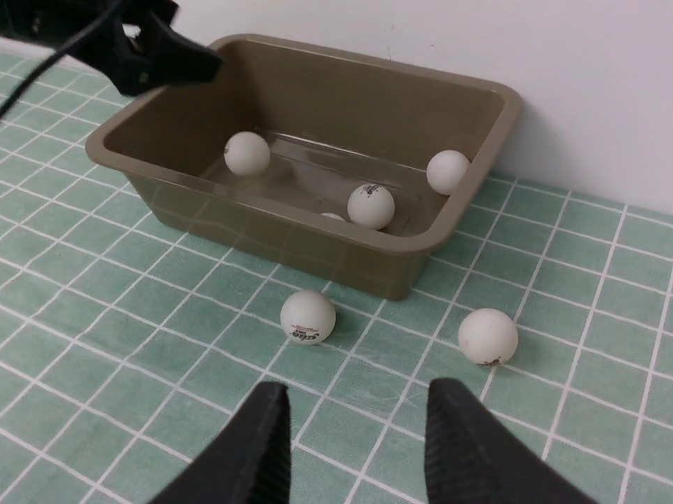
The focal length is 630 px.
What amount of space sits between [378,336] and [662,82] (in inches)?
11.54

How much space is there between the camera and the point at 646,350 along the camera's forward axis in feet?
1.496

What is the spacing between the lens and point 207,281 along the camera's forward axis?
0.522 meters

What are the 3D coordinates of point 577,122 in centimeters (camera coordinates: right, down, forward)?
(20.5, -11.0, 54.5)

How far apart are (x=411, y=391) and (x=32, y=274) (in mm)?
330

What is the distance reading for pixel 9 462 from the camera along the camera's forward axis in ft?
1.343

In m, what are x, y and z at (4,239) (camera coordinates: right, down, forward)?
(-0.295, -0.011, 0.568)

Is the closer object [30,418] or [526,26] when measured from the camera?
[30,418]

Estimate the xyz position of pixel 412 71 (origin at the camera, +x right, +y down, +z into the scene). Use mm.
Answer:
(68, -161, 568)

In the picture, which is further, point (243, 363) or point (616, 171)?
point (616, 171)

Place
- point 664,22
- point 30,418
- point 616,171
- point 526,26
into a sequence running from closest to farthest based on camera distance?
point 30,418
point 664,22
point 526,26
point 616,171

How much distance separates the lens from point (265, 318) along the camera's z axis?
490 mm

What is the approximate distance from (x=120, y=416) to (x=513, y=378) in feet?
0.889

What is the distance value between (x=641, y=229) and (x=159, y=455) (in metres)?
0.427

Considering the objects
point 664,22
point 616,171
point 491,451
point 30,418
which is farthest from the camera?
point 616,171

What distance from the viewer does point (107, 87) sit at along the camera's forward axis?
0.762 meters

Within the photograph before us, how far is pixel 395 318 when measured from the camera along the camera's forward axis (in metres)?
0.485

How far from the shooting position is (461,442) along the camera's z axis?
0.301 feet

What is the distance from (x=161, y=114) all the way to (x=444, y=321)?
0.308m

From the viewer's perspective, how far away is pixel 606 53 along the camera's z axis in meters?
0.498

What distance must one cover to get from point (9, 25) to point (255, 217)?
19.9 cm

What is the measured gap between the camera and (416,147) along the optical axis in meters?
0.608

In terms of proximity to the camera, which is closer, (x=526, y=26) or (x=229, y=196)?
(x=229, y=196)
